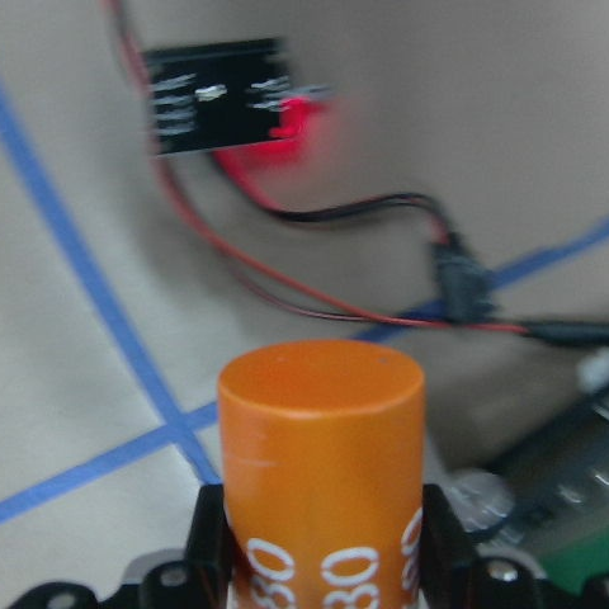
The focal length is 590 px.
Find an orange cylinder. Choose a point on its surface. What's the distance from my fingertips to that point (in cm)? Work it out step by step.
Where the fingertips would meet: pixel (318, 517), depth: about 16.0 cm
Orange cylinder: pixel (324, 463), depth: about 11.2 cm
Forward = object depth - fingertip depth = 11.2 - 16.0 = -4.8 cm
Right of the fingertips: about -0.3 cm
Down from the fingertips: about -2.8 cm
Total distance = sqrt(forward^2 + right^2 + down^2) = sqrt((-4.8)^2 + (-0.3)^2 + (-2.8)^2) = 5.6 cm
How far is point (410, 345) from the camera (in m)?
0.266
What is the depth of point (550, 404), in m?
0.280
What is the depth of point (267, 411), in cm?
11.3
